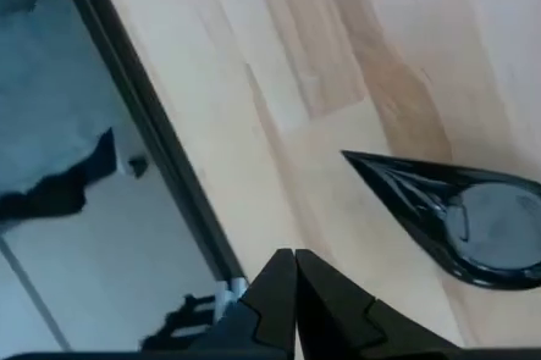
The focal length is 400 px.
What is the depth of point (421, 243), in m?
0.16
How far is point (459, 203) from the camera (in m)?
0.15
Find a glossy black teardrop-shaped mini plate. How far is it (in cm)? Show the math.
Pixel: (492, 223)
Opposite edges: (452, 275), (467, 169)
Apparent size = √((467 − 452)² + (275 − 169)²) = 107 px
Physical size ≈ 4.4 cm
Distance = focal length × physical size ÷ apparent size = 400 × 4.4 ÷ 107 = 16.4 cm
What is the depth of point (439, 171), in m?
0.15
